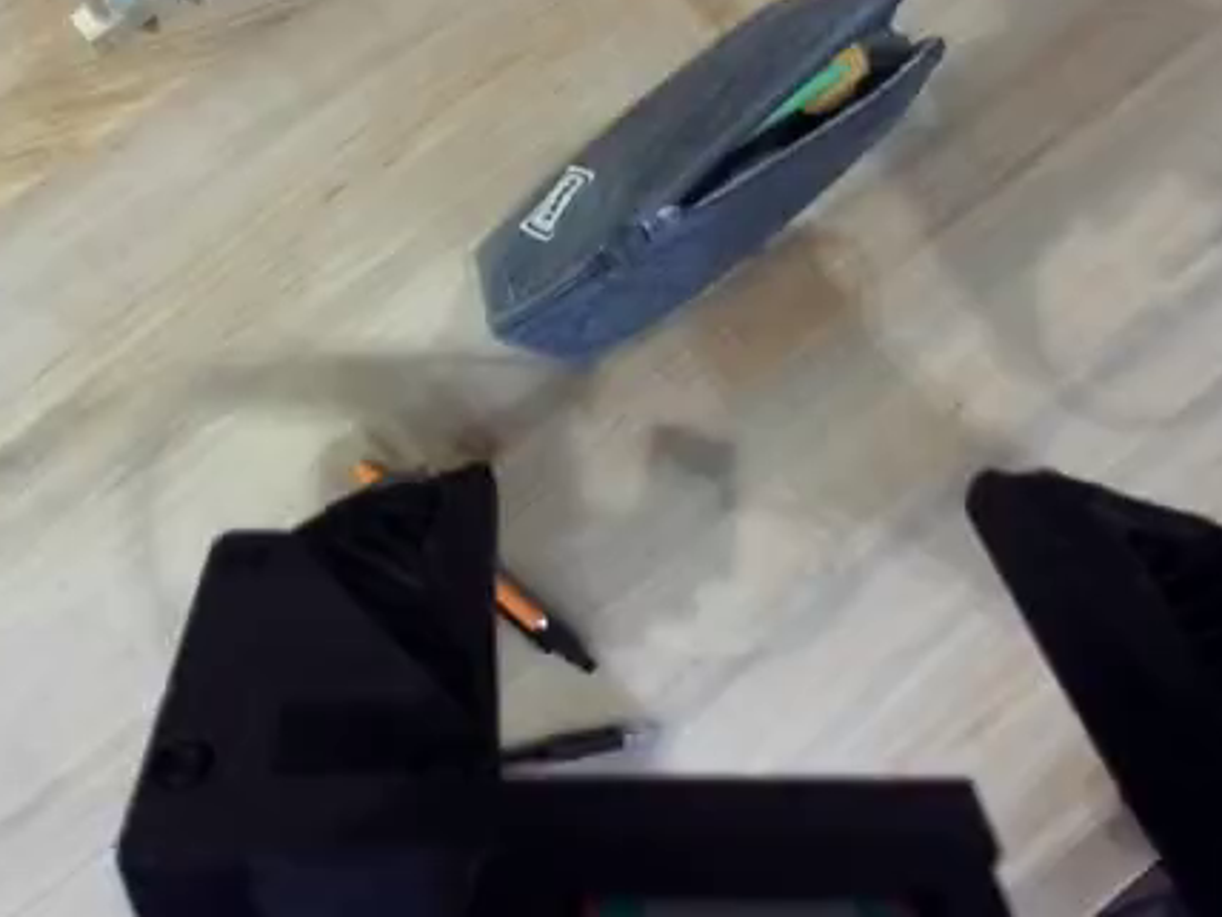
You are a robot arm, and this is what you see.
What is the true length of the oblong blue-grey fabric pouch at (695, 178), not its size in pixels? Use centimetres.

23.8 cm

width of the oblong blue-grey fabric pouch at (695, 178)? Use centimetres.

8.4 cm

